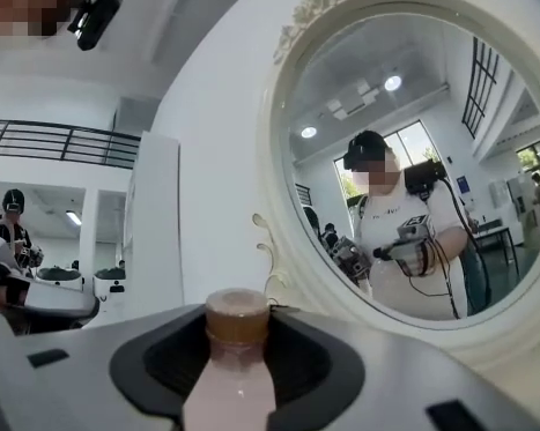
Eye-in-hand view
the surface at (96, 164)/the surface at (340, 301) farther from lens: the surface at (96, 164)
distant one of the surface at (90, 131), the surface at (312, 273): the surface at (90, 131)
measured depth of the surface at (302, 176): 0.342 metres
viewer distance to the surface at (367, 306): 0.223 metres
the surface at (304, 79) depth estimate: 0.354 metres
